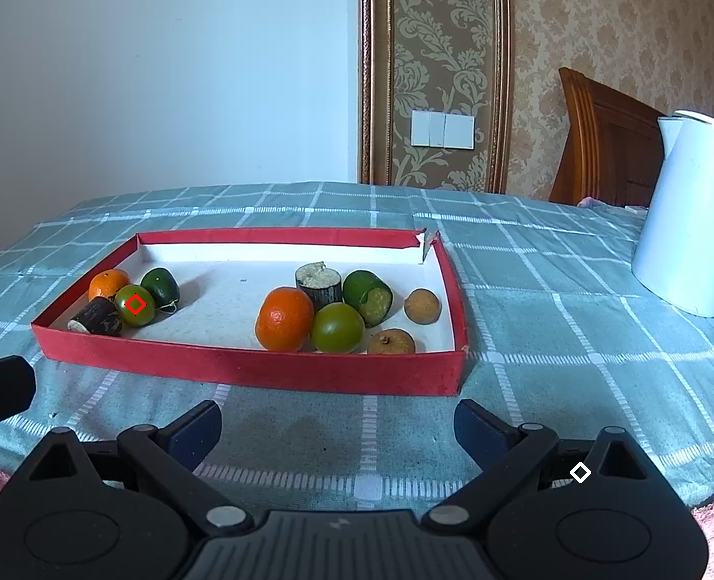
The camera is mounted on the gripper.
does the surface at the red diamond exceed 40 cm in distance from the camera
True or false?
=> False.
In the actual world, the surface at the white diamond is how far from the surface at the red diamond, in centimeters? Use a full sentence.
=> The surface at the white diamond and the surface at the red diamond sit about 29.4 cm from each other.
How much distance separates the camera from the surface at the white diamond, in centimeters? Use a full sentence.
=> The depth of the surface at the white diamond is 6.3 cm.
